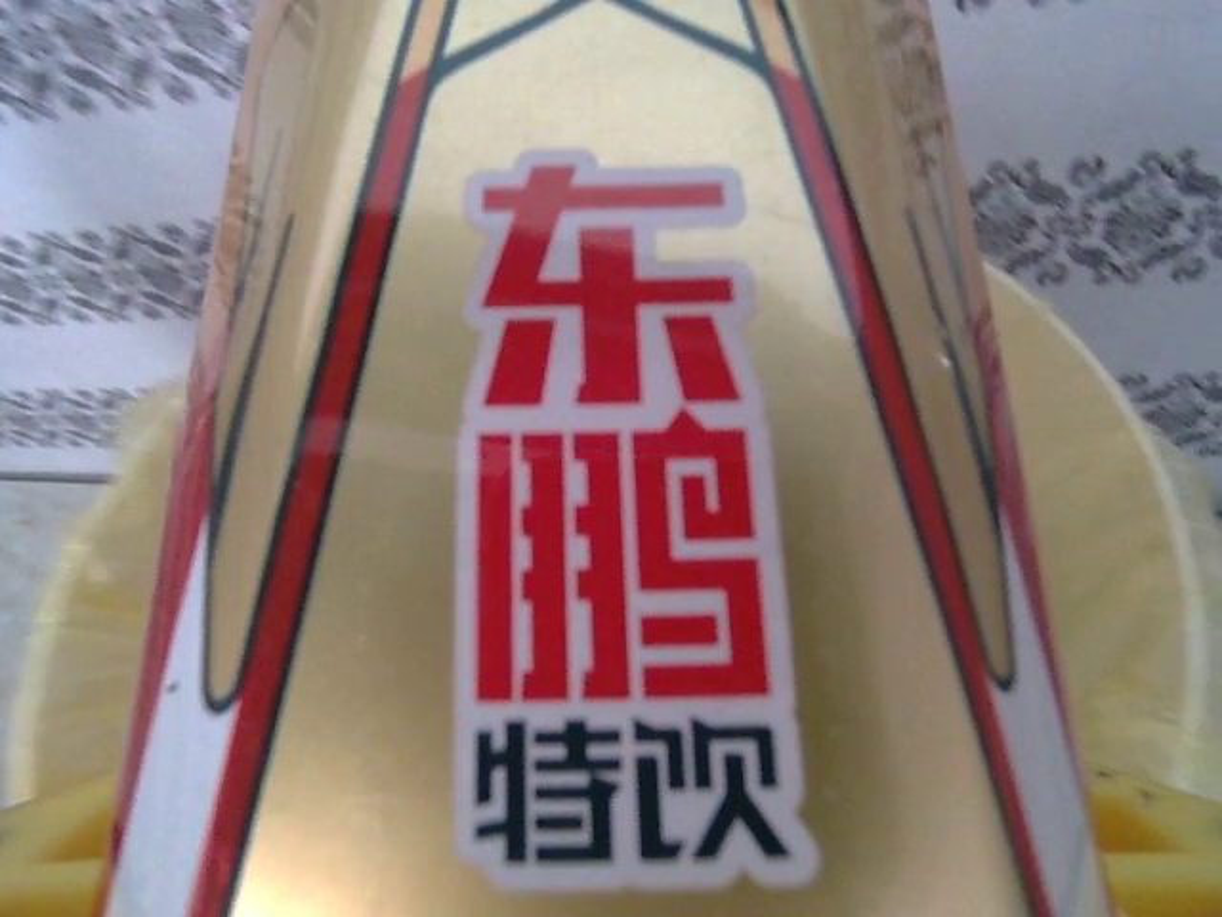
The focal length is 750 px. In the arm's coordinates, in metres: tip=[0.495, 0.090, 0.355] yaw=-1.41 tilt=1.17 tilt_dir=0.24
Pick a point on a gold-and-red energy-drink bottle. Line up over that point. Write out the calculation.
Gold-and-red energy-drink bottle: pixel (600, 583)
Spot straight below the gripper: (616, 750)
Gap right in the picture ≈ 0.007 m (measured parallel to the ground, though from here the point appears left of the landing spot)
Gap up in the picture ≈ -0.005 m (measured parallel to the ground, though from here the point appears above the landing spot)
Picture right, in the arm's axes = (cos(yaw), sin(yaw)) = (cos(-1.41), sin(-1.41)) = (0.160, -0.987)
Picture up, in the arm's axes = (-sin(yaw), cos(yaw)) = (0.987, 0.160)
Move = gap right × picture right + gap up × picture up = 0.007 × (0.160, -0.987) + (-0.005) × (0.987, 0.160) = (-0.004, -0.008) m
Target = tip + move = (0.495, 0.090) + (-0.004, -0.008) = (0.491, 0.082) m
Length of the move = √((-0.004)² + (-0.008)²) = 0.009 m
Lined up before moving (within 0.02 m)? 0.009 < 0.02, so yes
